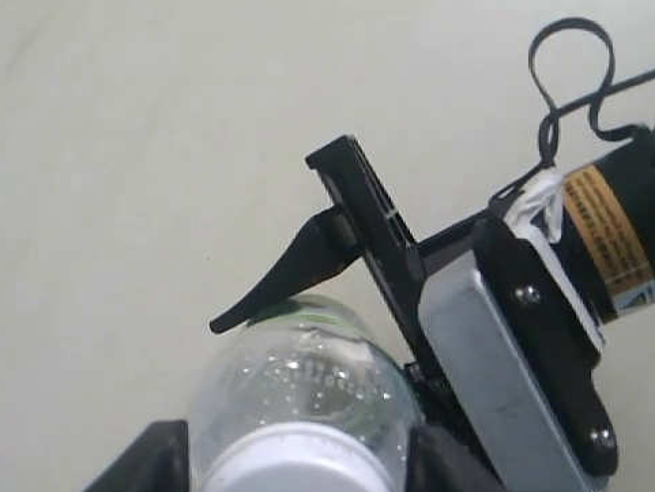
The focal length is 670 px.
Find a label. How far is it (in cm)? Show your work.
Position in the image: (601, 220)
Opposite edges: (577, 170), (642, 307)
Apparent size = sqrt((642 - 577)**2 + (307 - 170)**2) = 152 px
Real size ~ 5.5 cm
Depth = focal length * real size / apparent size = 670 * 5.5 / 152 = 24.2 cm
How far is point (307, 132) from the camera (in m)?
0.389
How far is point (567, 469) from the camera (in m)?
0.184
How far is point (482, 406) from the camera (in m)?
0.193
